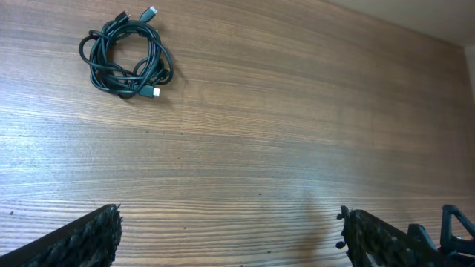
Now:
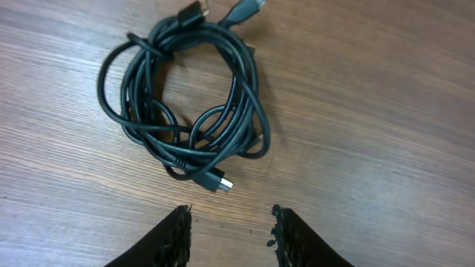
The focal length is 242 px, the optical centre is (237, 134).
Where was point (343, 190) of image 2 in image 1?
[227, 103]
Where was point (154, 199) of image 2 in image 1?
[119, 122]
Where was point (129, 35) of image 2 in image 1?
[90, 31]
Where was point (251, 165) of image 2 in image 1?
[172, 95]
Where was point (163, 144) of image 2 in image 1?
[120, 78]
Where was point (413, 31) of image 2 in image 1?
[238, 22]
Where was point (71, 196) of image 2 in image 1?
[65, 129]
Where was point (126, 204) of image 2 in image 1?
[101, 128]
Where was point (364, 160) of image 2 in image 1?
[234, 86]
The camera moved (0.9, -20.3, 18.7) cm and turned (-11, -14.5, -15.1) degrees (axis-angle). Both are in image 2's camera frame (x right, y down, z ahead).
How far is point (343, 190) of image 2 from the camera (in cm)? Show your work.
In image 1: (227, 103)
Lens distortion: small
Corrected for the turn = (227, 103) rotated by (11, 14.5, 15.1) degrees = (305, 60)
Disparity in y = 60 - 190 = -130 px
Pixels from centre = 60 - 134 = -74 px
Depth = (focal length * move down - pixels from centre * move ahead) / disparity = (242 * (-20.3) - (-74) * 18.7) / (-130) = (-4912.6 - (-1383.8)) / (-130) = -3528.8 / (-130) = 27.1 cm
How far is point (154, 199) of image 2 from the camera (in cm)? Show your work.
In image 1: (119, 122)
Lens distortion: small
Corrected for the turn = (119, 122) rotated by (11, 14.5, 15.1) degrees = (197, 56)
Disparity in y = 56 - 199 = -143 px
Pixels from centre = 56 - 134 = -78 px
Depth = (focal length * move down - pixels from centre * move ahead) / disparity = (242 * (-20.3) - (-78) * 18.7) / (-143) = (-4912.6 - (-1458.6)) / (-143) = -3454 / (-143) = 24.2 cm
